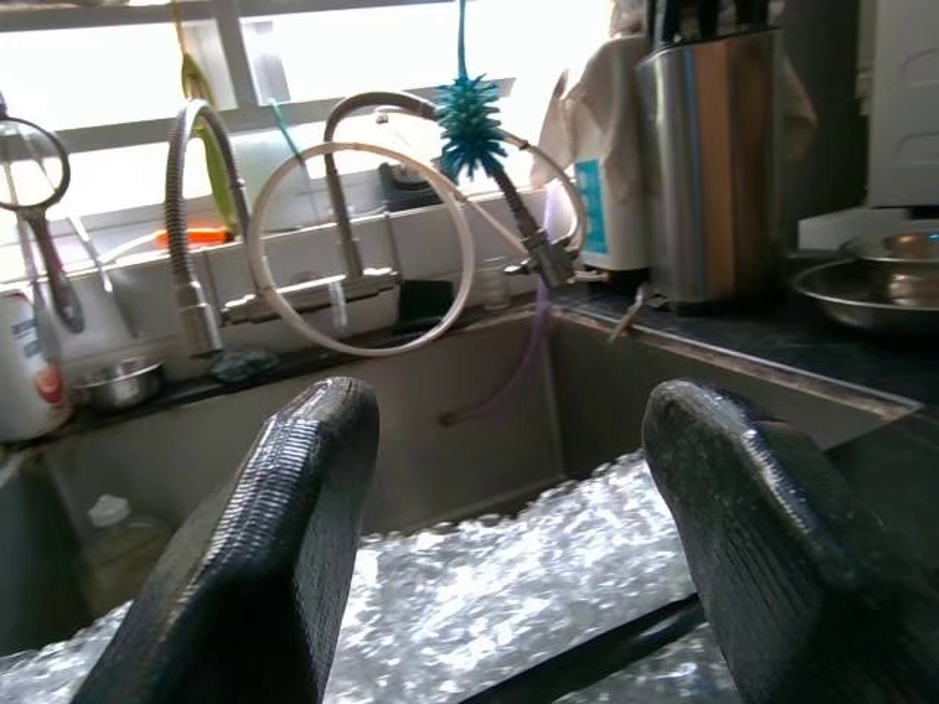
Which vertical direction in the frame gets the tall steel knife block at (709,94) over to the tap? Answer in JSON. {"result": "down"}
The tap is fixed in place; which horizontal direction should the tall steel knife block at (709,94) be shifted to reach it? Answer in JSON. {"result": "left"}
